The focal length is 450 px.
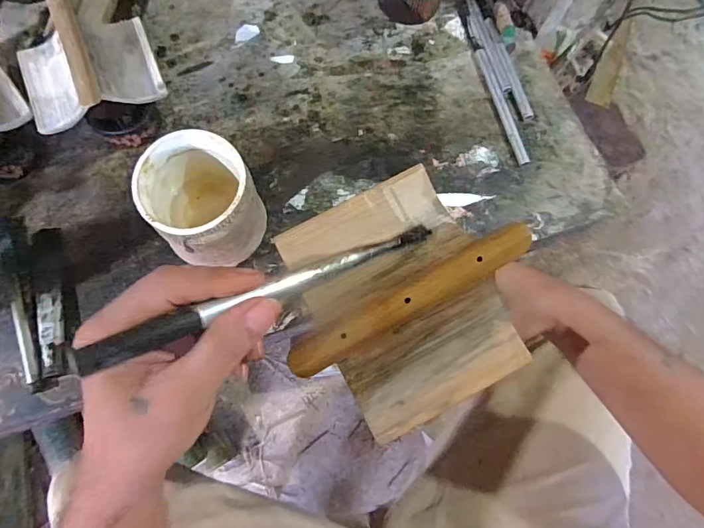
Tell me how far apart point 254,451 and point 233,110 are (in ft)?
2.273

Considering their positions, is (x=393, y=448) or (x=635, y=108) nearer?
(x=635, y=108)

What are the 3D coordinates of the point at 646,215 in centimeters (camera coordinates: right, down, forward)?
(57.8, -9.4, 88.0)

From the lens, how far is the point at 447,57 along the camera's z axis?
569mm

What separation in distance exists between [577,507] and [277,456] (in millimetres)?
621

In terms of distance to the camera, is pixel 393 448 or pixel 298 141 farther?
pixel 393 448

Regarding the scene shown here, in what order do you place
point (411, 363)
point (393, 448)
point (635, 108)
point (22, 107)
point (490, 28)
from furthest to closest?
1. point (393, 448)
2. point (635, 108)
3. point (490, 28)
4. point (22, 107)
5. point (411, 363)

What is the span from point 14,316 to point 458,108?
53.6 cm

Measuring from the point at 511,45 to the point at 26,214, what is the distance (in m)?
0.602

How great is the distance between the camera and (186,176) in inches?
17.57

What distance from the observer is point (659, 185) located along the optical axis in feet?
2.773

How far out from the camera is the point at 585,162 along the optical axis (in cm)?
53.8

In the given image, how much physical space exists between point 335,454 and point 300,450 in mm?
72

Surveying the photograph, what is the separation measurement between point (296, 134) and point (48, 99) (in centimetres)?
24.8

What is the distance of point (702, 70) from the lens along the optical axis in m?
0.851

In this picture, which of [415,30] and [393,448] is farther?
[393,448]

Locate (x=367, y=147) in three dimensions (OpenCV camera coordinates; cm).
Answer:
(1.8, -13.8, 53.3)

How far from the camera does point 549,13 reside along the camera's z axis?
553 mm

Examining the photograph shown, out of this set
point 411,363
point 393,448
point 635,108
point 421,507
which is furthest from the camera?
point 393,448

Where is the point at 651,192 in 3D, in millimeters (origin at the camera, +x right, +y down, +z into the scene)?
(569, -136, 854)

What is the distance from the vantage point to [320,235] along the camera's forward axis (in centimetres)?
30.0

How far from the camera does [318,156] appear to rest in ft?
1.727

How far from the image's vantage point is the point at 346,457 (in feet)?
3.051
